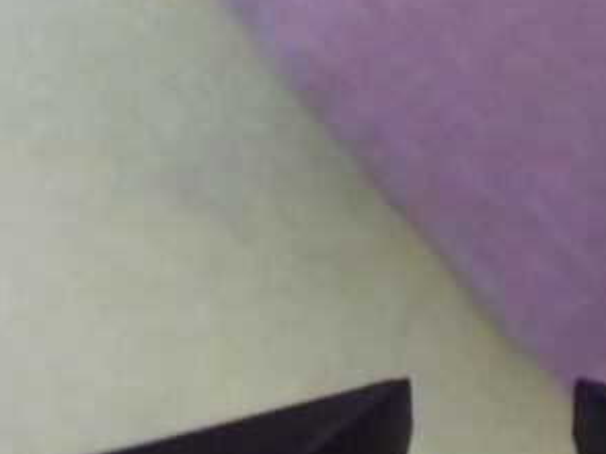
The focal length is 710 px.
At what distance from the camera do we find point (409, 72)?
0.146 m

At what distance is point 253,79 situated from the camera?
154 millimetres

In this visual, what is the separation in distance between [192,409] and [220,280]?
3.3cm

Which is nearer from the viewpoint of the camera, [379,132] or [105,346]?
[379,132]

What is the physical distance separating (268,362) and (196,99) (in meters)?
0.061

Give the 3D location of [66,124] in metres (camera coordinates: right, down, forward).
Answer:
(-0.059, -0.024, 0.167)

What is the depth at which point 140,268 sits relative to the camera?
165 mm

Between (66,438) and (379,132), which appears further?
(66,438)

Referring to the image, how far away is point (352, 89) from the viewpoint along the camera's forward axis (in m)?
0.149

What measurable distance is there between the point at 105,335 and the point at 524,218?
10.3 centimetres

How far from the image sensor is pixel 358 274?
0.502ft

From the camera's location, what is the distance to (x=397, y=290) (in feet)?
0.497

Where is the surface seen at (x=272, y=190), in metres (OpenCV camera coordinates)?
(-0.007, -0.008, 0.156)

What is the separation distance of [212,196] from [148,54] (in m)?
0.036

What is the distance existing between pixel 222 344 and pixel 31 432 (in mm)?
66

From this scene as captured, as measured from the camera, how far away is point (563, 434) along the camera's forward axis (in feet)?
0.479

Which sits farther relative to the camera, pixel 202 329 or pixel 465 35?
pixel 202 329

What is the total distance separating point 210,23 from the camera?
156 mm

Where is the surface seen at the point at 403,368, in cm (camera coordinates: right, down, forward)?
(2.1, 3.1, 15.3)

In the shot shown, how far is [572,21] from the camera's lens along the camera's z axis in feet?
0.449
